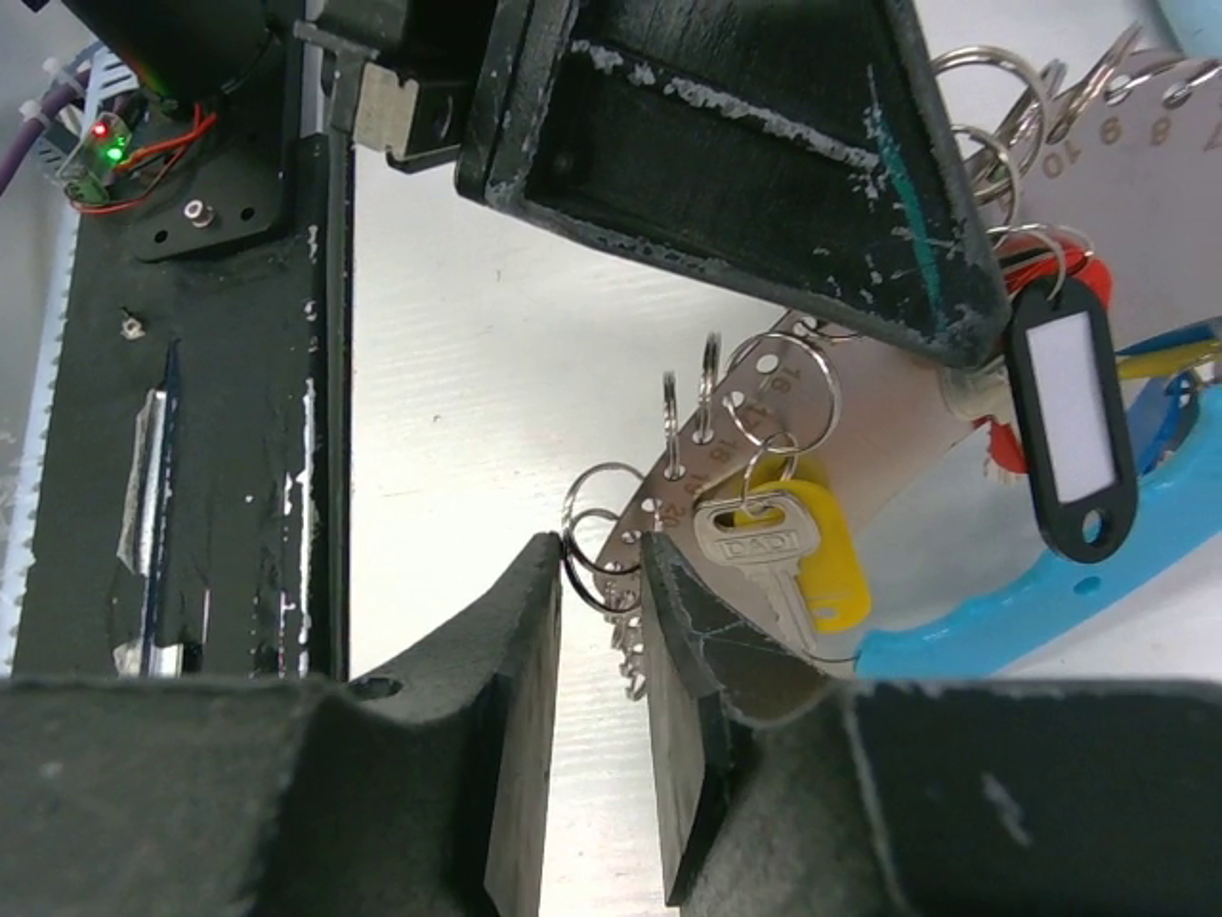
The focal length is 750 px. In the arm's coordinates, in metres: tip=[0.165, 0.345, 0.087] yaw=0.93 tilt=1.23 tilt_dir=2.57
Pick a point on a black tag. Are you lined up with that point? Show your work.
Black tag: pixel (1058, 339)
Going straight down, the gripper lands at: (616, 561)
Error right in the image ≈ 0.080 m
Error up in the image ≈ 0.023 m
Image right, in the arm's axes = (cos(yaw), sin(yaw)) = (cos(0.93), sin(0.93)) = (0.598, 0.802)
Image up, in the arm's axes = (-sin(yaw), cos(yaw)) = (-0.802, 0.598)
Move = error right × image right + error up × image up = 0.080 × (0.598, 0.802) + 0.023 × (-0.802, 0.598) = (0.029, 0.078) m
Goal = tip + move = (0.165, 0.345) + (0.029, 0.078) = (0.194, 0.423) m
Distance to move = √(0.029² + 0.078²) = 0.083 m
Lined up (within 0.02 m)? 0.083 ≥ 0.02, so no
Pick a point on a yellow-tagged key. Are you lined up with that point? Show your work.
Yellow-tagged key: pixel (833, 583)
Going straight down, the gripper lands at: (616, 561)
Error right in the image ≈ 0.046 m
Error up in the image ≈ -0.007 m
Image right, in the arm's axes = (cos(yaw), sin(yaw)) = (cos(0.93), sin(0.93)) = (0.598, 0.802)
Image up, in the arm's axes = (-sin(yaw), cos(yaw)) = (-0.802, 0.598)
Move = error right × image right + error up × image up = 0.046 × (0.598, 0.802) + (-0.007) × (-0.802, 0.598) = (0.033, 0.033) m
Goal = tip + move = (0.165, 0.345) + (0.033, 0.033) = (0.198, 0.378) m
Distance to move = √(0.033² + 0.033²) = 0.047 m
Lined up (within 0.02 m)? 0.047 ≥ 0.02, so no
